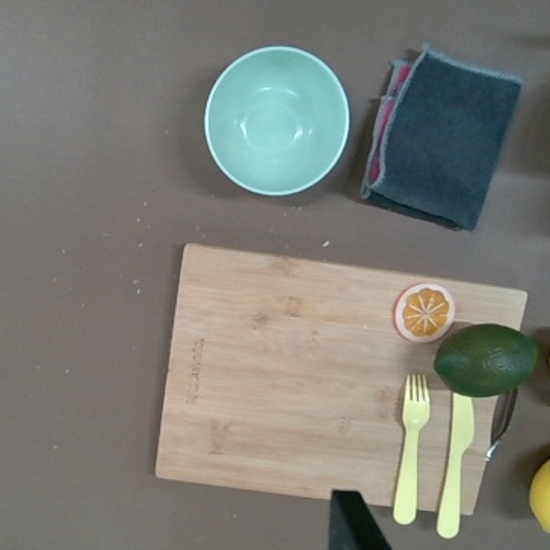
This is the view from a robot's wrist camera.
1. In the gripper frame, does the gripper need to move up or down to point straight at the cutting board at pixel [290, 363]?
down
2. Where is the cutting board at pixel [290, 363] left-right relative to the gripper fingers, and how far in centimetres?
10.1 cm to the right
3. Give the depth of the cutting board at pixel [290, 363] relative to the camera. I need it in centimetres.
56.6 cm
